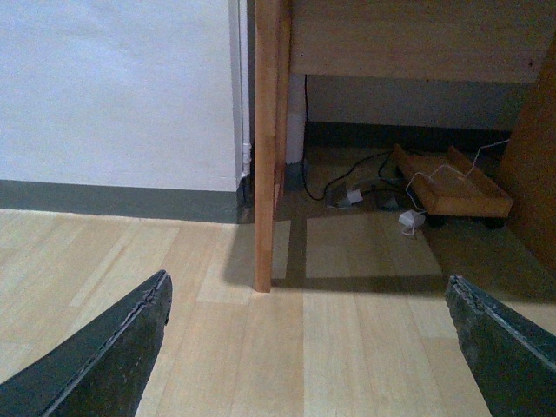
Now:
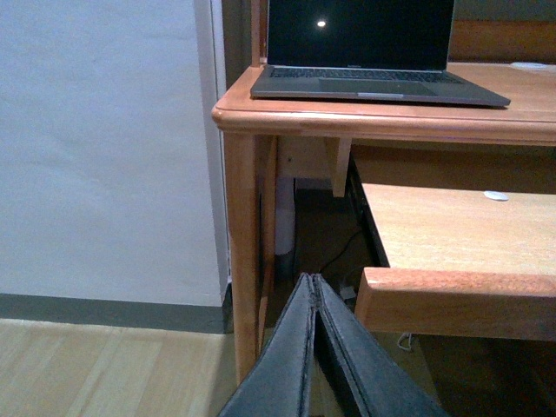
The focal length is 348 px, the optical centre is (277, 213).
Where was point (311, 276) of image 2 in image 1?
on the gripper
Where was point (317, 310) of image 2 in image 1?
on the gripper
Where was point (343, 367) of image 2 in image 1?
on the gripper
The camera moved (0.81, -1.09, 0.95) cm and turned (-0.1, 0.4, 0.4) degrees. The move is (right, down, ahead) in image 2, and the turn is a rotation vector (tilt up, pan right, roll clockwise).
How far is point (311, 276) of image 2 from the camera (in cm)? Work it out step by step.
In image 1: it moves with the camera, so can't triangulate
Estimated depth ~ 9.7 cm
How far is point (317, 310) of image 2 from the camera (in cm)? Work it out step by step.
In image 1: it moves with the camera, so can't triangulate
Estimated depth ~ 8.3 cm
